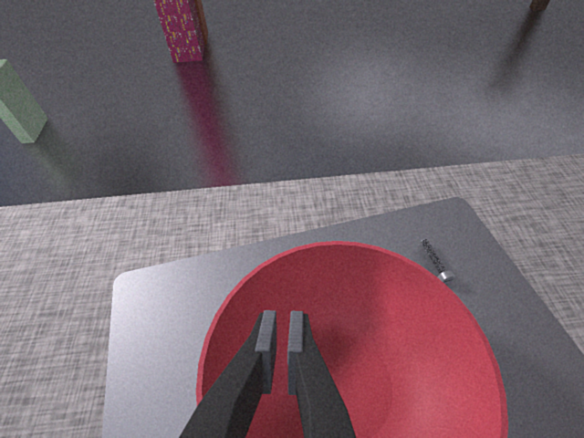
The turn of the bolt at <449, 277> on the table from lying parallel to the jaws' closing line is 74 degrees.
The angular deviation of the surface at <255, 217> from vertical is 90 degrees.
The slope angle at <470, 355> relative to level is 64 degrees.
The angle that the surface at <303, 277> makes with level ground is 56 degrees.
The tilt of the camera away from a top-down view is 38 degrees.
